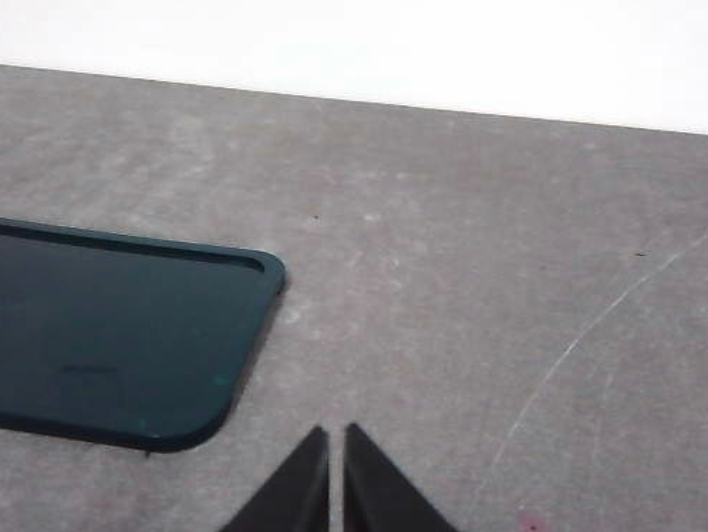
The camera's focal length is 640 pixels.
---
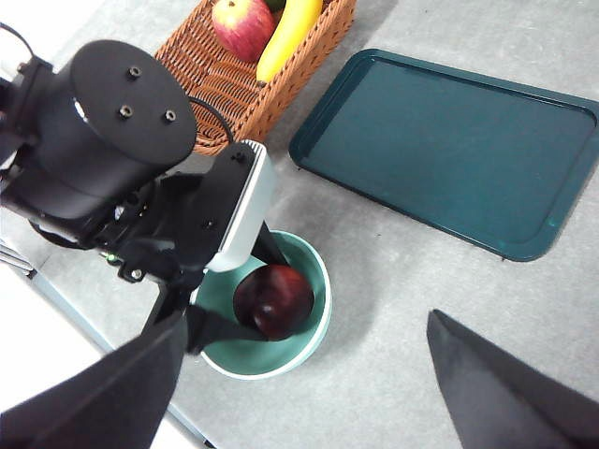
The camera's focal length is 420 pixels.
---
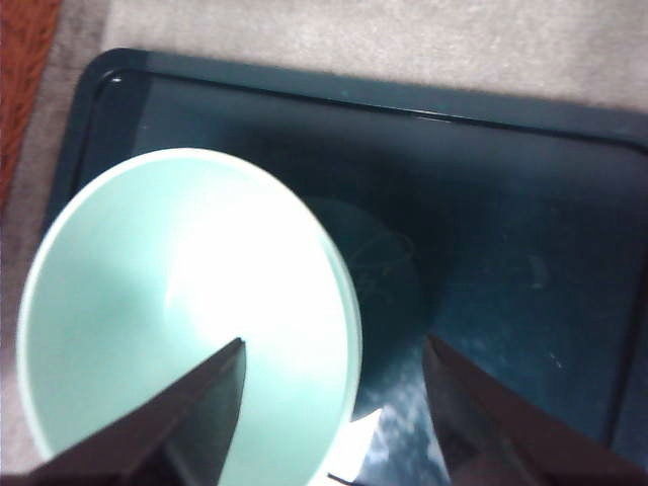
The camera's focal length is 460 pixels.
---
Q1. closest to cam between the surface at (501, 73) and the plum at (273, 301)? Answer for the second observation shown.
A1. The plum at (273, 301).

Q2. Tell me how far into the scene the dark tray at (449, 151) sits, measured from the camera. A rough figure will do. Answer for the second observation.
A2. About 395 mm.

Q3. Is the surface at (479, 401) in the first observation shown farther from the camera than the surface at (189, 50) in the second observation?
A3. No.

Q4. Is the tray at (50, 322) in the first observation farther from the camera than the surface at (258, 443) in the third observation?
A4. Yes.

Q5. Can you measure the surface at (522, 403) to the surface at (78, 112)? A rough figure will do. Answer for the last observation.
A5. About 230 mm.

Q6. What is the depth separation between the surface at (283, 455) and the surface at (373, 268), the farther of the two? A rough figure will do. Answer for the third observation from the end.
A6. About 140 mm.

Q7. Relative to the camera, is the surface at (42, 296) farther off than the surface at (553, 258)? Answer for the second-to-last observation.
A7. Yes.

